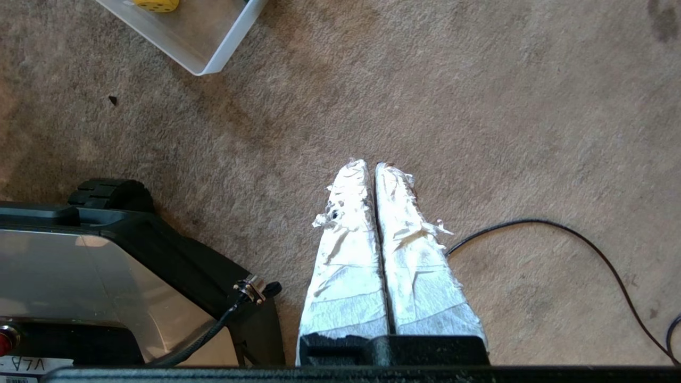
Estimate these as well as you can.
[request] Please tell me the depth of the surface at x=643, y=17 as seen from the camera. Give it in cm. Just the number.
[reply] 52.0
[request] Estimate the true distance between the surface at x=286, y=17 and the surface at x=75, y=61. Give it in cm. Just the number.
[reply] 33.3
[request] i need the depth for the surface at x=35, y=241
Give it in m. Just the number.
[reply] 0.318
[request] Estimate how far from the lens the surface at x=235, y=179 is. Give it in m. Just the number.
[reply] 0.567
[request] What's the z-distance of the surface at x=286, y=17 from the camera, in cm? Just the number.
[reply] 51.2
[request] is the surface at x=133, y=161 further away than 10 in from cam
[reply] yes
